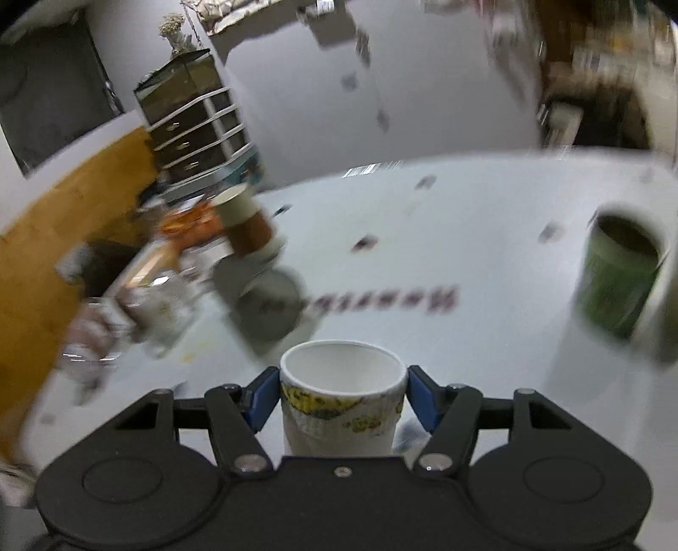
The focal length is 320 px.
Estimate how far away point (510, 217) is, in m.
0.348
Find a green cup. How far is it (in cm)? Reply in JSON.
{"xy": [613, 253], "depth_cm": 16.1}
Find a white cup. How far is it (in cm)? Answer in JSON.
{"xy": [323, 419], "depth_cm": 11.6}
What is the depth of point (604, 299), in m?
0.183
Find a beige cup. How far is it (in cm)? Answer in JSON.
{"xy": [248, 230], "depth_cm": 40.5}
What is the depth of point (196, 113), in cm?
91.3
